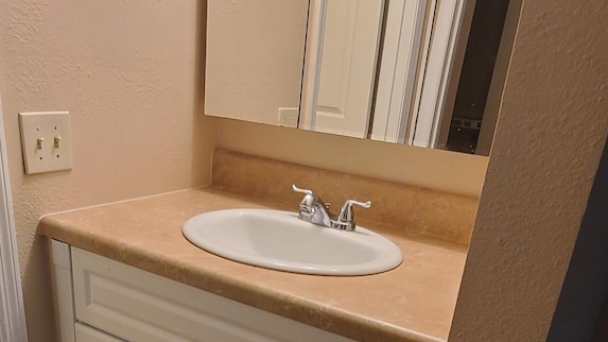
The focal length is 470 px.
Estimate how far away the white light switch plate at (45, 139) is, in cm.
101.1
